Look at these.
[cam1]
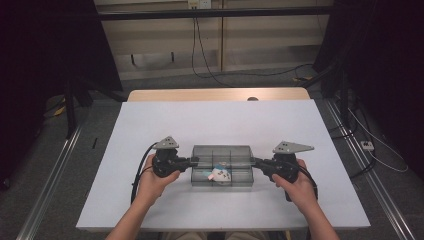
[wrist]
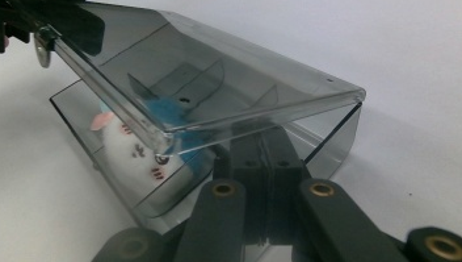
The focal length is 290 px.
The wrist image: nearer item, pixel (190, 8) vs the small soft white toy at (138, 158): The small soft white toy at (138, 158)
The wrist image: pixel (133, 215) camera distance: 18 cm
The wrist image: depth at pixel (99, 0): 45 cm
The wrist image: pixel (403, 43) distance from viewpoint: 24 cm
